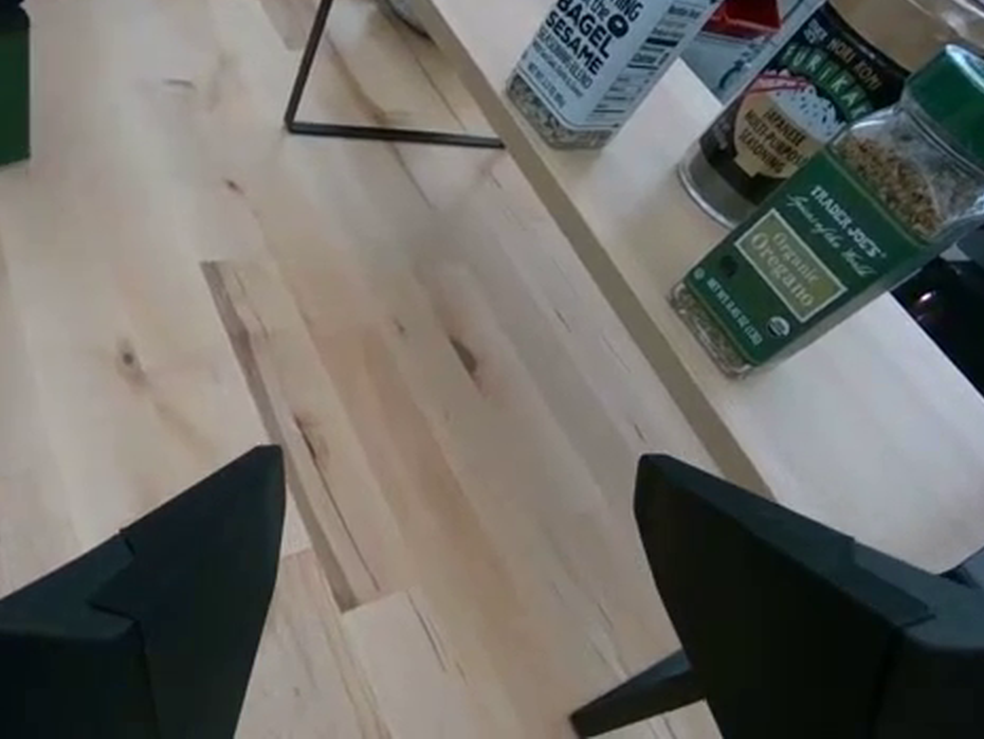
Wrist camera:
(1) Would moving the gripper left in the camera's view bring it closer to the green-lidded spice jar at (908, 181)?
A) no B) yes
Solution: A
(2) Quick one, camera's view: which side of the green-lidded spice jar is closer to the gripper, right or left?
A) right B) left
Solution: B
